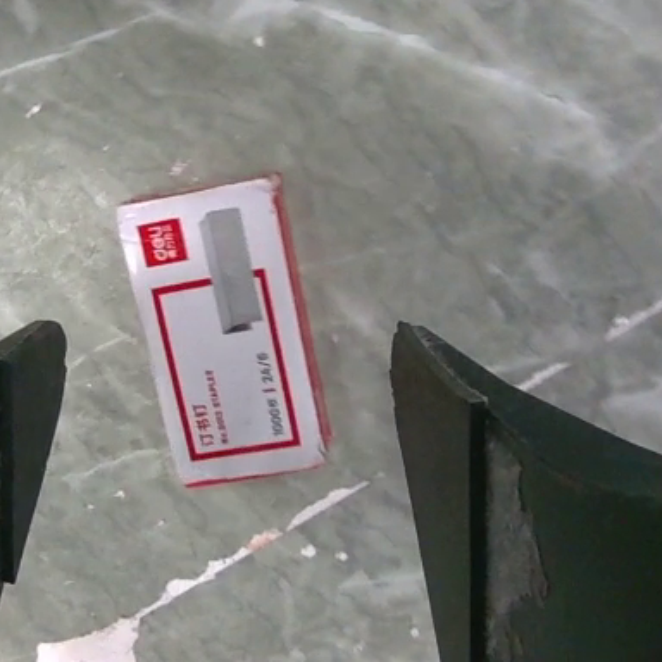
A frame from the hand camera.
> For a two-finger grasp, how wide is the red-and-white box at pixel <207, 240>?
0.038 metres.
